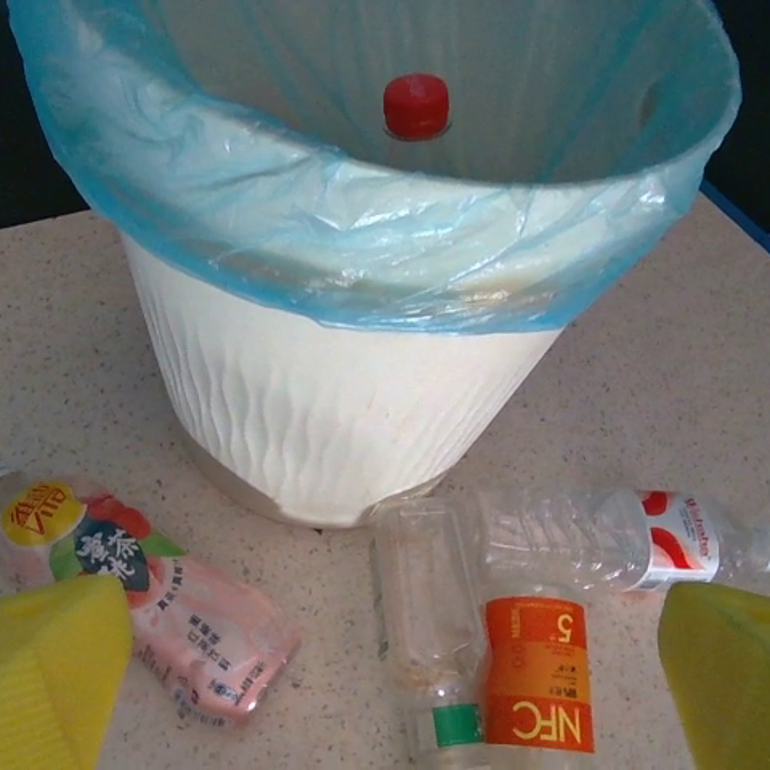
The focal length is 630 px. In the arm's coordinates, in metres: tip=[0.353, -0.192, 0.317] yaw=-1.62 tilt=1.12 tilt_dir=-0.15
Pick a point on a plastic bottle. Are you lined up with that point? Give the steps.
Plastic bottle: at (214, 637)
Going straight down, the gripper lands: below the image
Offset right in the image ≈ -0.041 m
Offset up in the image ≈ 0.053 m
Image right, in the arm's axes = (cos(yaw), sin(yaw)) = (cos(-1.62), sin(-1.62)) = (-0.049, -0.999)
Image up, in the arm's axes = (-sin(yaw), cos(yaw)) = (0.999, -0.049)
Move = offset right * image right + offset up * image up = -0.041 * (-0.049, -0.999) + 0.053 * (0.999, -0.049) = (0.055, 0.038) m
New position = tip + move = (0.353, -0.192) + (0.055, 0.038) = (0.408, -0.154) m
Distance to move = sqrt(0.055^2 + 0.038^2) = 0.067 m
Lined up (within 0.02 m)? 0.067 >= 0.02, so no
